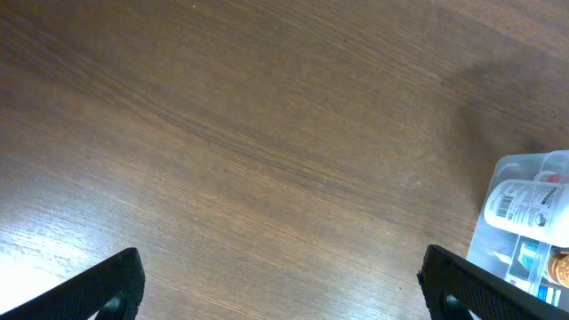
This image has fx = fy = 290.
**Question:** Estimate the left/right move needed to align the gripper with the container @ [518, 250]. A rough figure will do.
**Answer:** 29 centimeters right or so.

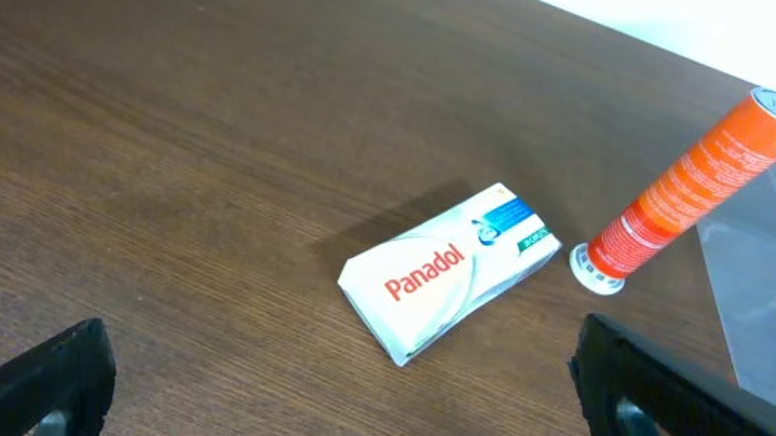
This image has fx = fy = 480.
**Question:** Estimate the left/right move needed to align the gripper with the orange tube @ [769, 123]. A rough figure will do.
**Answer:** 18 centimeters right or so.

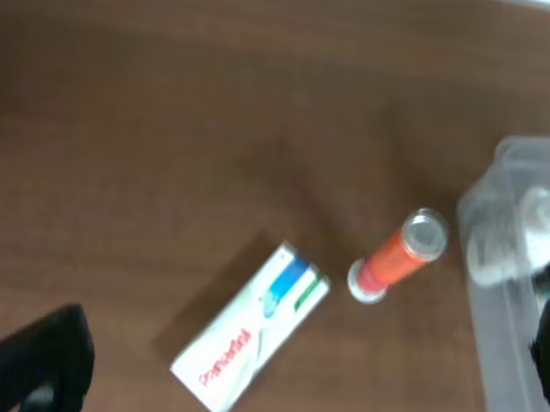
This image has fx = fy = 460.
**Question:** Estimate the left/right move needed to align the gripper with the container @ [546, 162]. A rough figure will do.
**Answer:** 19 centimeters right or so.

